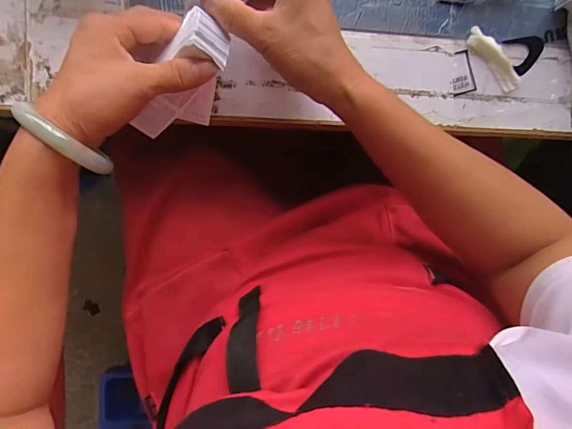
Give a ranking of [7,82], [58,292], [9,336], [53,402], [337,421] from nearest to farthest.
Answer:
[337,421]
[9,336]
[58,292]
[7,82]
[53,402]

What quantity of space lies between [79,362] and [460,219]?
3.721 feet

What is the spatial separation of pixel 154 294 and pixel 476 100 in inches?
15.27

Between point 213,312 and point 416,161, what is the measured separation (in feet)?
0.77

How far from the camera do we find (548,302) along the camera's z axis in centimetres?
26.1

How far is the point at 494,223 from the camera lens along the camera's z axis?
0.31m

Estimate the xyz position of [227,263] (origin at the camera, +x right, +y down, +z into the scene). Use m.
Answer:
(-0.059, 0.050, 0.393)

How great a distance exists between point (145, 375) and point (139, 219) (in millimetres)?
168

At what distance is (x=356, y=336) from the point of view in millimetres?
285

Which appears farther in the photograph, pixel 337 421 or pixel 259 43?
pixel 259 43

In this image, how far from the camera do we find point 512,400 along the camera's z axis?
0.19 m

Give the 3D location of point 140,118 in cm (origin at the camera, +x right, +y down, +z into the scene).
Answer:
(-12.5, -8.3, 33.9)

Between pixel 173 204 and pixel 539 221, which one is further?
pixel 173 204

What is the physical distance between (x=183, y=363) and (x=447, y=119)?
0.36 meters

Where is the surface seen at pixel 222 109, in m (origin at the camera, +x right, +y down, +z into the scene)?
(-0.061, -0.100, 0.372)

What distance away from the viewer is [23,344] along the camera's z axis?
0.27 meters

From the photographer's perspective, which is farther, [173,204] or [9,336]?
[173,204]

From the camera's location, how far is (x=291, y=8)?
0.925 feet

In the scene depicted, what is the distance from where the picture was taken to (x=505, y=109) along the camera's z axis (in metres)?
0.40

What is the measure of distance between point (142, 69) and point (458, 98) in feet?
1.01

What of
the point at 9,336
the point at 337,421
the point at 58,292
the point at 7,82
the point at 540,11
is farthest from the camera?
the point at 540,11

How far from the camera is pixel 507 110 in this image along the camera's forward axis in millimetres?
399

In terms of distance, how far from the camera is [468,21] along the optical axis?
1.280 ft
